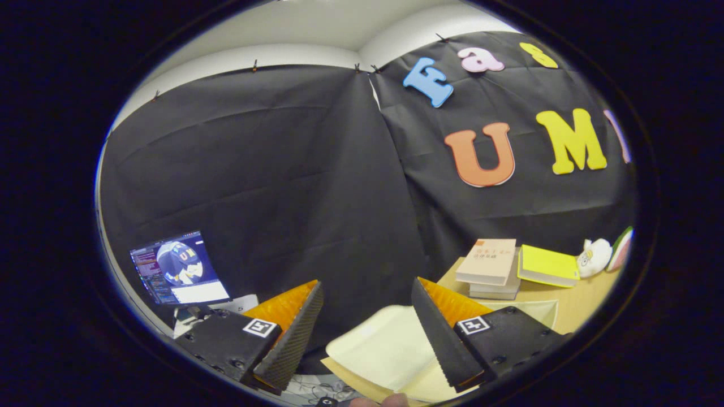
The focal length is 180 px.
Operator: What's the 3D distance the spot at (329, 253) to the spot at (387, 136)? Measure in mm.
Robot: 766 millimeters
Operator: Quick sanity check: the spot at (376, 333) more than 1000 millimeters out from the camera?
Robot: no
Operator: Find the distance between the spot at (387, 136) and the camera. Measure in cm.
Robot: 94.9 centimeters
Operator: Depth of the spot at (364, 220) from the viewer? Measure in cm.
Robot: 84.5 centimeters
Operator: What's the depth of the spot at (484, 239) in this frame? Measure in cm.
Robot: 59.9 centimeters
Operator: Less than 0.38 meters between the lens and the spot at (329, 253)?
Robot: no
